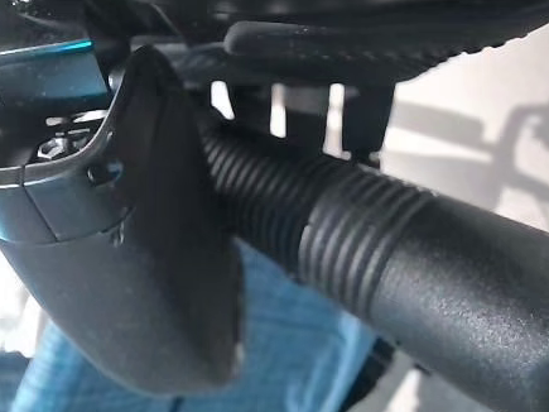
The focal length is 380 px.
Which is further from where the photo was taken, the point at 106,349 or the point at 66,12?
the point at 106,349

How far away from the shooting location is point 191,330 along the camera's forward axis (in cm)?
7.8

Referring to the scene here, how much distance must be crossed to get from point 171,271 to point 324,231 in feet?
0.096

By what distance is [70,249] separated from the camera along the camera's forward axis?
0.197ft

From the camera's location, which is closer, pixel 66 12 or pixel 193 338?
pixel 66 12

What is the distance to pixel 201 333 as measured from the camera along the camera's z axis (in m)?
0.080

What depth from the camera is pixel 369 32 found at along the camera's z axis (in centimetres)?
5.8

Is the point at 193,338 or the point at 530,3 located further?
the point at 193,338

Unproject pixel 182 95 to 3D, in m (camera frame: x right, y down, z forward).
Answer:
(-0.017, -0.020, 0.068)

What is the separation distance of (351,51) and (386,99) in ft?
0.168

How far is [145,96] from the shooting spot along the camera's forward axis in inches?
2.39

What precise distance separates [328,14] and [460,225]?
0.039 meters

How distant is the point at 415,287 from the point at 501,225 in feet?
0.059

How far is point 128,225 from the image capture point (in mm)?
61

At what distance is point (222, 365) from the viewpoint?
0.088 meters

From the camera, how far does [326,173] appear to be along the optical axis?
0.074 m

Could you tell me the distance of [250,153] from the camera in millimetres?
82

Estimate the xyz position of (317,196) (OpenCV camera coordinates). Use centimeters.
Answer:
(0.8, -0.2, 7.2)

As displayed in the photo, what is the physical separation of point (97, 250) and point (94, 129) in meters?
0.020

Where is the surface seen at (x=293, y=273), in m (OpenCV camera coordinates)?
(0.004, 0.014, 0.077)
